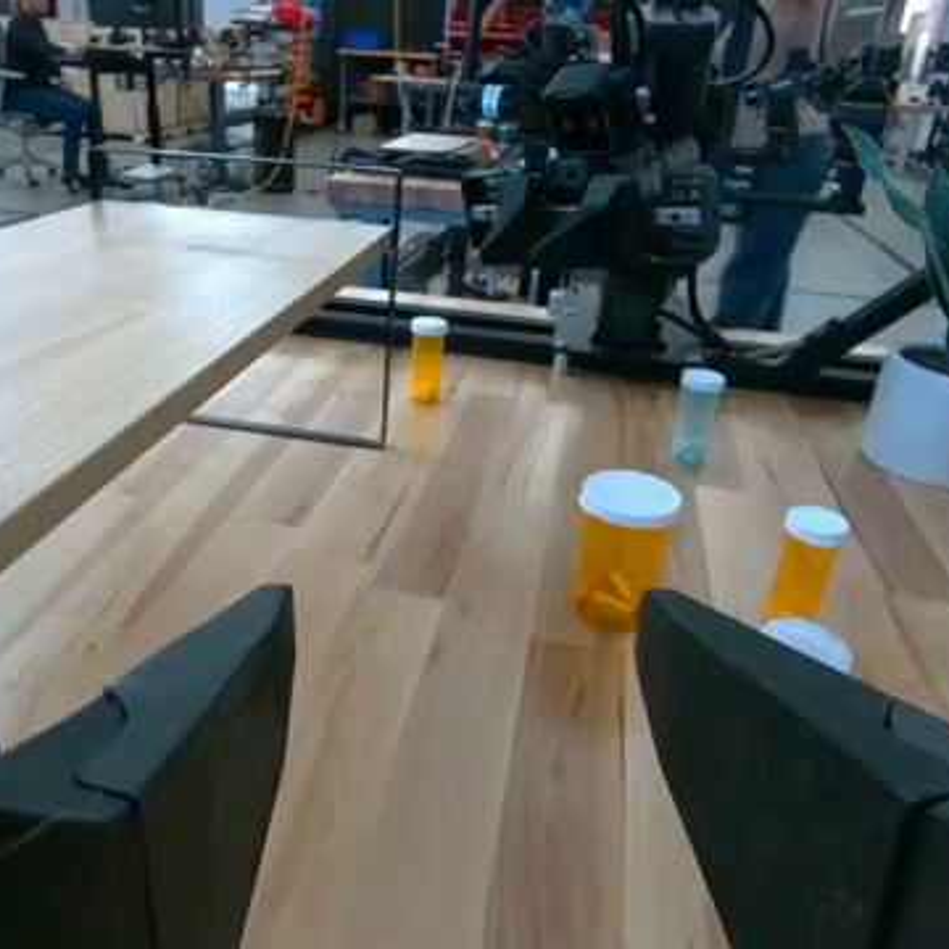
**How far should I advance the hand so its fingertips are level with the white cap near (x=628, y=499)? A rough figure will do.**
Roughly 11 inches ahead of the tips.

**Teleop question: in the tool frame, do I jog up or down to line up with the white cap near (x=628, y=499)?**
The gripper should go down.

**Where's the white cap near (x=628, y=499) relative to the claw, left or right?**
It's right for the white cap near (x=628, y=499).

